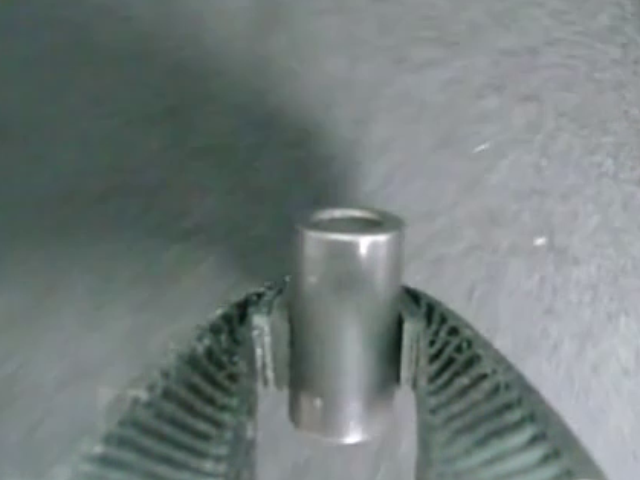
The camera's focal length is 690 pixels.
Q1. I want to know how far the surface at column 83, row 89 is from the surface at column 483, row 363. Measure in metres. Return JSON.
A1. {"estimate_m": 0.094}

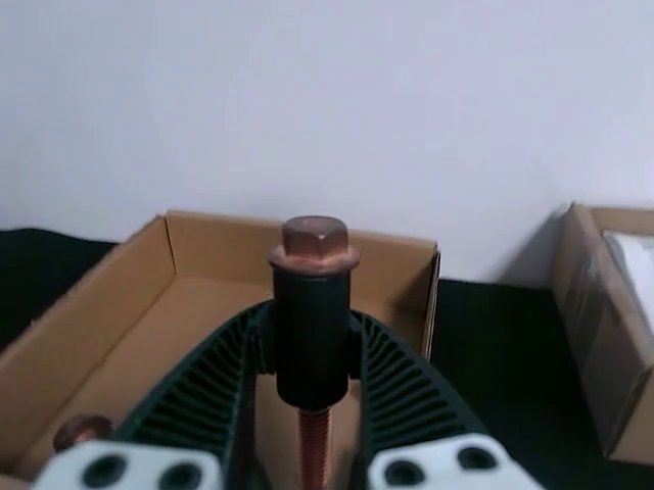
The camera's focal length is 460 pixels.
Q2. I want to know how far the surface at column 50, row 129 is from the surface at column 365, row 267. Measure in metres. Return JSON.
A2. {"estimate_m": 0.210}

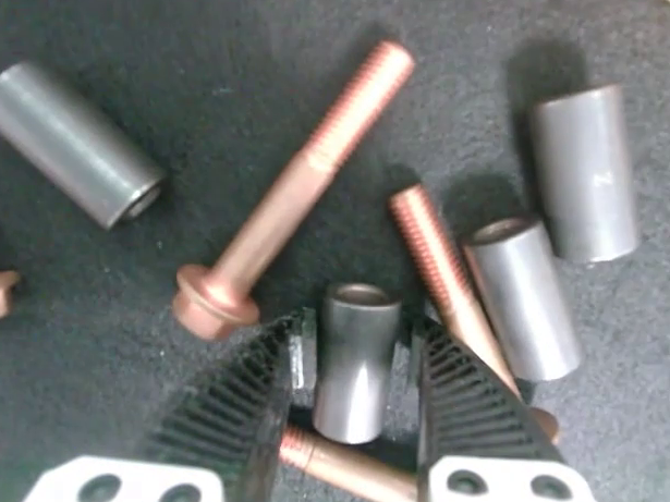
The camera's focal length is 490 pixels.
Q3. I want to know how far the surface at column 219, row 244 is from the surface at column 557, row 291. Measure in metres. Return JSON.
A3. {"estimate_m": 0.086}

